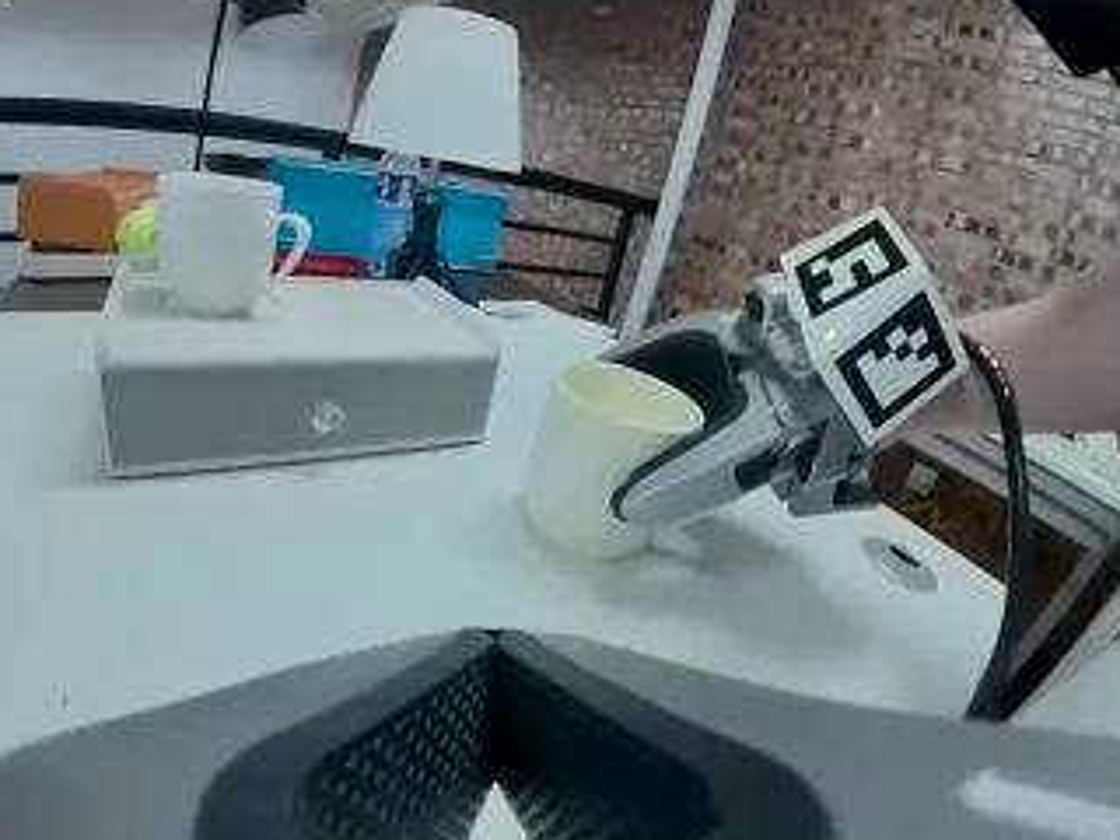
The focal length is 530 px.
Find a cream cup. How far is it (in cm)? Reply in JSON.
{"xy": [607, 453], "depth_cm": 25.5}
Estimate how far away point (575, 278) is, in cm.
281.3
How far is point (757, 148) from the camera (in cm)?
199.1
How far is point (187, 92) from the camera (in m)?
4.15
